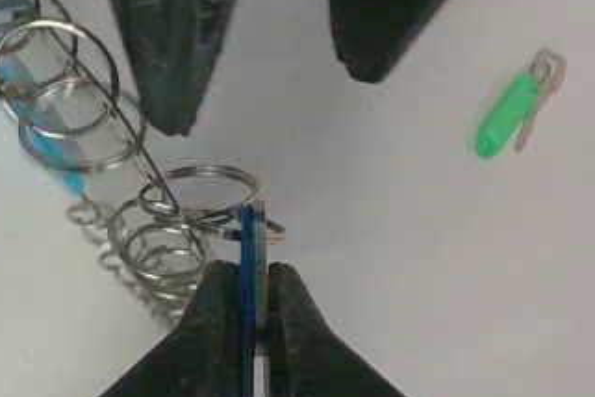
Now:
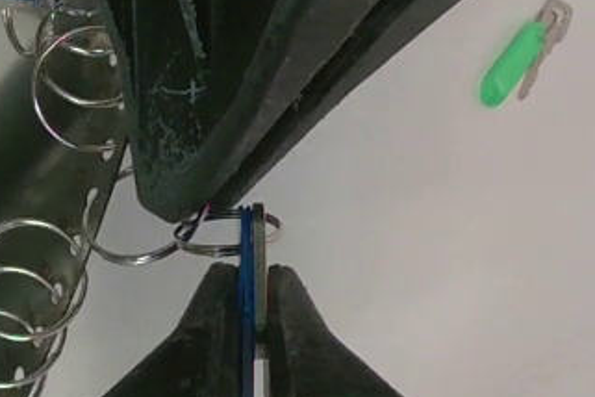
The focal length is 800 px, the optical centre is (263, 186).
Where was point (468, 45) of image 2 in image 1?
[459, 97]
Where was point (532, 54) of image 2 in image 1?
[527, 105]
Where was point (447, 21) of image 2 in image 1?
[436, 73]
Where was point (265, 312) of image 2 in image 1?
on the gripper
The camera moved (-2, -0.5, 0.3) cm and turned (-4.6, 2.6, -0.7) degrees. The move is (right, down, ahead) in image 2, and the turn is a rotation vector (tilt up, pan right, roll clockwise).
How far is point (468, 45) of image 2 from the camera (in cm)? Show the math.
Match in image 1: (459, 97)
Lens distortion: small
Corrected for the turn = (459, 97) rotated by (4.6, -2.6, 0.7) degrees = (424, 35)
Shift in x = 424 - 468 = -44 px
Pixels from centre = 424 - 263 = 161 px
Depth = (focal length * move right - pixels from centre * move ahead) / shift = (800 * (-2) - 161 * 0.3) / (-44) = (-1600 - 48.3) / (-44) = -1648.3 / (-44) = 37.5 cm
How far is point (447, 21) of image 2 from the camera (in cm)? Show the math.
Match in image 1: (436, 73)
Lens distortion: small
Corrected for the turn = (436, 73) rotated by (4.6, -2.6, 0.7) degrees = (402, 10)
Shift in x = 402 - 447 = -45 px
Pixels from centre = 402 - 263 = 139 px
Depth = (focal length * move right - pixels from centre * move ahead) / shift = (800 * (-2) - 139 * 0.3) / (-45) = (-1600 - 41.7) / (-45) = -1641.7 / (-45) = 36.5 cm
